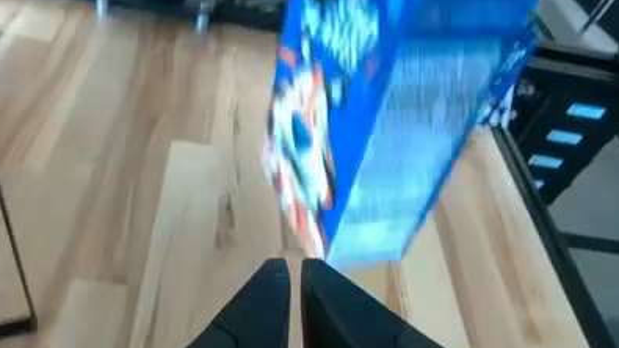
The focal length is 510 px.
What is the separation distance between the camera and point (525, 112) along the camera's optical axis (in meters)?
0.664

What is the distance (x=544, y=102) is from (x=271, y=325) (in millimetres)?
662

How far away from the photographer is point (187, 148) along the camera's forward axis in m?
0.415

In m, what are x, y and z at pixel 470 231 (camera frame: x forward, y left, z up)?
(0.430, -0.131, -0.047)

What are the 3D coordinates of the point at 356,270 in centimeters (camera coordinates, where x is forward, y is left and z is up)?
(37.0, -3.3, -7.0)

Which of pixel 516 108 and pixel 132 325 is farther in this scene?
pixel 516 108

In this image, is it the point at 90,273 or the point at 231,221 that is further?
the point at 231,221

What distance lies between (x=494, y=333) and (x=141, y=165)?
286 mm

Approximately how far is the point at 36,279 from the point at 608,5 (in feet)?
11.460

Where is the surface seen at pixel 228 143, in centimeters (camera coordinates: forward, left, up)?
(43.1, 7.0, 2.6)

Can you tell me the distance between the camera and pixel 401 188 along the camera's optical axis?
174 millimetres

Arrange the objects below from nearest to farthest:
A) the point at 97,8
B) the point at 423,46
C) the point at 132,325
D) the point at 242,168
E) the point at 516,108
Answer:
1. the point at 423,46
2. the point at 132,325
3. the point at 242,168
4. the point at 97,8
5. the point at 516,108

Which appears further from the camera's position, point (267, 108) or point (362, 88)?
point (267, 108)

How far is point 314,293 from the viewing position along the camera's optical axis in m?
0.090

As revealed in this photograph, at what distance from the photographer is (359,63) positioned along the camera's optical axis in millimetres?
158

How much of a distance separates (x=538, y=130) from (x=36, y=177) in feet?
1.949

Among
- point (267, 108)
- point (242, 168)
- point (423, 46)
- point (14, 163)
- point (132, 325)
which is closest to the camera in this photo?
point (423, 46)

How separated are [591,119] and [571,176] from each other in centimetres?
9.5

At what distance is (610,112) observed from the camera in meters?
0.676

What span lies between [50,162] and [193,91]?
152 mm

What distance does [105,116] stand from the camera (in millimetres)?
416

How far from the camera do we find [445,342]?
34.7 cm

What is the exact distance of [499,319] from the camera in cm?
37.2
